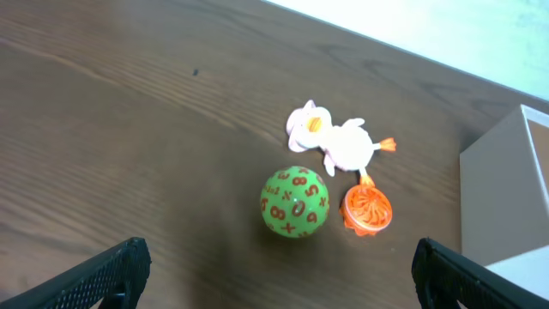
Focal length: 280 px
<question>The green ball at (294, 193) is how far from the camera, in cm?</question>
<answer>23.8</answer>
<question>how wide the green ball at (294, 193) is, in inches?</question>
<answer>2.4</answer>
